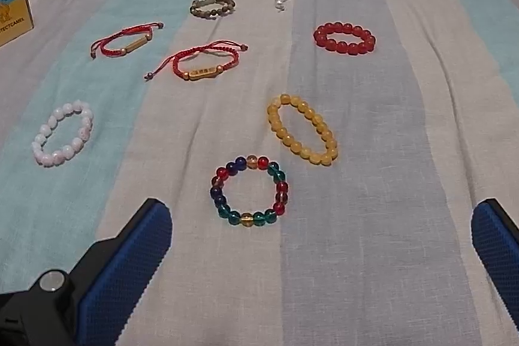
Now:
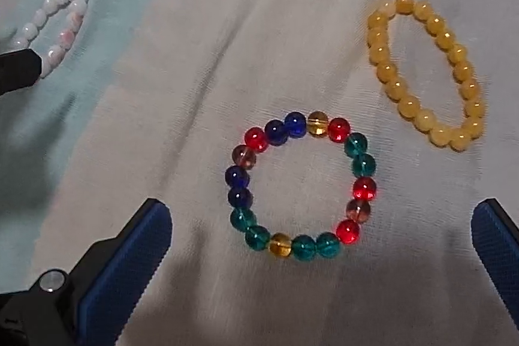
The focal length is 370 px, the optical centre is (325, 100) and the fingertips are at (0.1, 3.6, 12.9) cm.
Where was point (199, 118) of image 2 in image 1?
[188, 170]
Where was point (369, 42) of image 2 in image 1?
[270, 120]
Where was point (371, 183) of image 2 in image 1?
[285, 184]
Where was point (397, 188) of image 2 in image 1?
[299, 185]
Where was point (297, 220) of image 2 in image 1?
[252, 208]
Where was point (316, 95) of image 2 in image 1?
[250, 149]
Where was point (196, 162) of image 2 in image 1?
[192, 191]
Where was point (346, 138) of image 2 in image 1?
[268, 166]
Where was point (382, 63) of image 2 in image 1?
[278, 129]
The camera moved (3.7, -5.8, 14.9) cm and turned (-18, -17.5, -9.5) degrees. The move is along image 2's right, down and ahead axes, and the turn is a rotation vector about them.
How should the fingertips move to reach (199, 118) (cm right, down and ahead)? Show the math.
Match in image 1: (188, 170)
Lens distortion: too large to triangulate
Depth ≈ 16.4 cm
Right of the camera ≈ -5.8 cm
Down from the camera ≈ 0.8 cm
Offset = (right, down, depth) - fingertips = (-5.8, 0.8, 16.4) - (0.1, 3.6, 12.9) = (-5.9, -2.8, 3.5) cm
Between the fingers? no
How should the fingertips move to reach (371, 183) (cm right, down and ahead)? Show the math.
Match in image 1: (285, 184)
Lens distortion: small
With the camera's turn undone = (285, 184) rotated by (18, 17.5, 9.5) degrees = (396, 68)
Parallax in y = 68 - 183 = -115 px
Pixels from centre = 68 - 100 = -32 px
Depth = (focal length · move down - pixels from centre · move ahead) / parallax = (370 · (-5.8) - (-32) · 14.9) / (-115) = (-2146 - (-476.8)) / (-115) = -1669.2 / (-115) = 14.5 cm
Right of the camera = (x - centre x) · depth / focal length = (371 - 325) · 14.5 / 370 = 1.8 cm
Down from the camera = (y - centre y) · depth / focal length = (183 - 100) · 14.5 / 370 = 3.3 cm
Offset = (right, down, depth) - fingertips = (1.8, 3.3, 14.5) - (0.1, 3.6, 12.9) = (1.7, -0.3, 1.6) cm
Between the fingers? no
